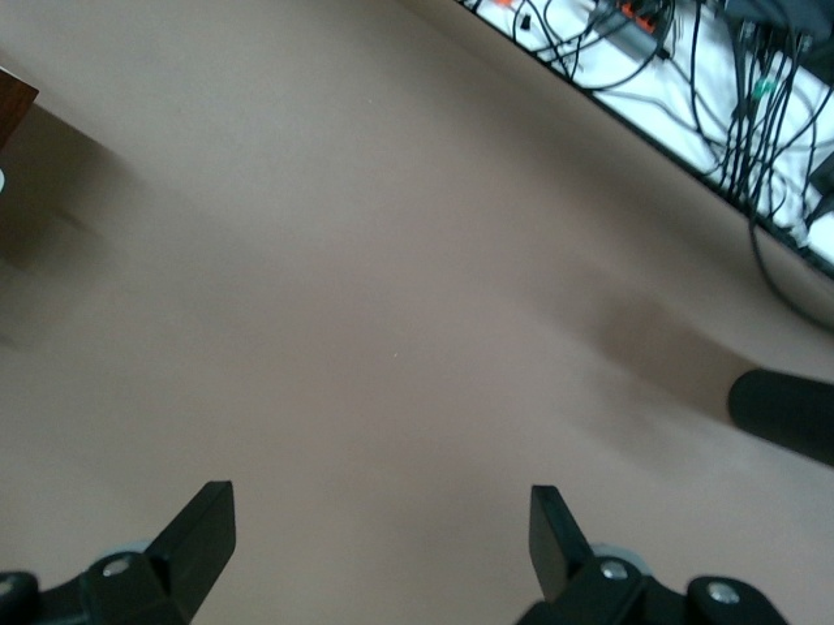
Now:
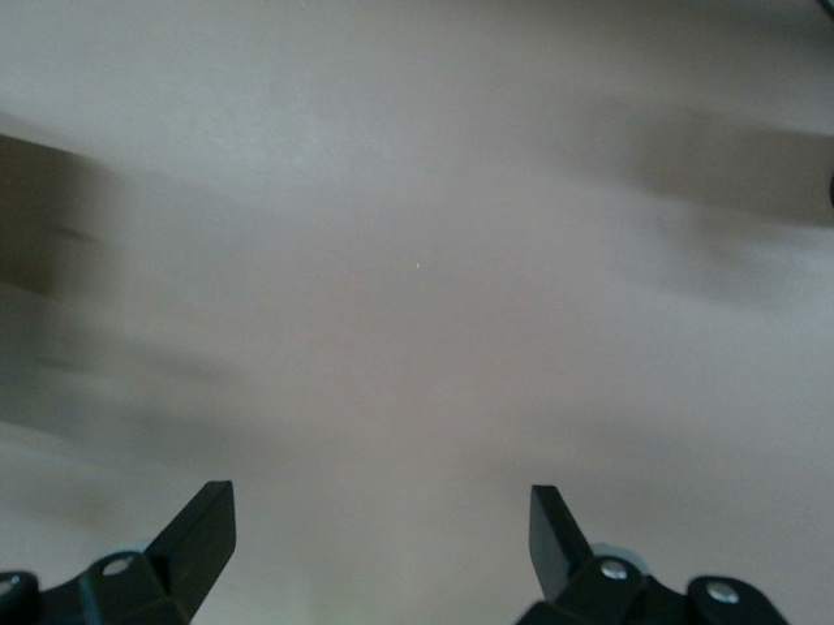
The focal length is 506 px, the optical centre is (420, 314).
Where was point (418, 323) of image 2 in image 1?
[379, 404]
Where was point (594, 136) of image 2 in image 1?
[572, 294]
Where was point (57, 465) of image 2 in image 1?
out of view
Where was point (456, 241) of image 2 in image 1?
[434, 344]
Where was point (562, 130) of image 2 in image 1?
[548, 281]
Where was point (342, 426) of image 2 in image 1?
[278, 477]
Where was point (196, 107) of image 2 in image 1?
[240, 149]
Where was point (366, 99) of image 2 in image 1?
[397, 199]
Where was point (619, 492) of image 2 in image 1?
[504, 598]
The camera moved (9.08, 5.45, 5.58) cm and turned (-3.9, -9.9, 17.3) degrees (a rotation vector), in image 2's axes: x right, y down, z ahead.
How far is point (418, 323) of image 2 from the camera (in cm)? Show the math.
In image 1: (379, 404)
Lens distortion: small
Without the rotation = (379, 404) rotated by (3.9, 9.9, -17.3) degrees = (489, 365)
Shift in x = 489 − 418 = 71 px
Pixels from centre = 489 − 420 = 69 px
Depth = (focal length × move right − pixels from centre × move ahead) ÷ shift = (506 × 9.08 − 69 × 5.58) ÷ 71 = (4594.48 − 385.02) ÷ 71 = 4209.46 ÷ 71 = 59.3 cm
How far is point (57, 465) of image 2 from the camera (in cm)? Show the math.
In image 1: out of view, so can't triangulate
Estimated depth ≈ 65.7 cm
